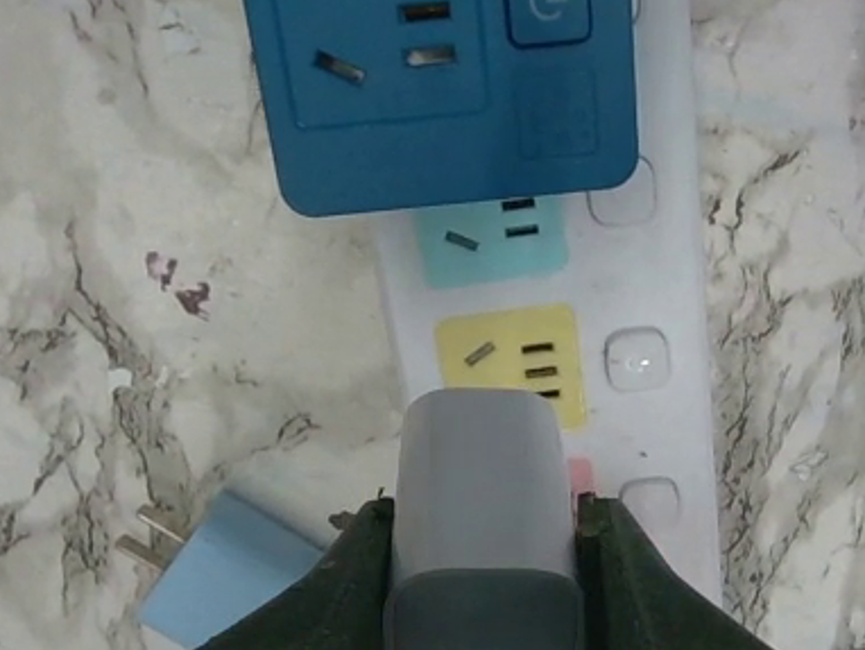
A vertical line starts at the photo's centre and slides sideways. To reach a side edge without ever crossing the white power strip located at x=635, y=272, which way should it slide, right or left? left
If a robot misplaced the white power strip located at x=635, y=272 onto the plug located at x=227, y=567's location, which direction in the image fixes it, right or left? right
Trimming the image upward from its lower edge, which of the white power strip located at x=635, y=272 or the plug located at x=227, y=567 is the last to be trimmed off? the white power strip
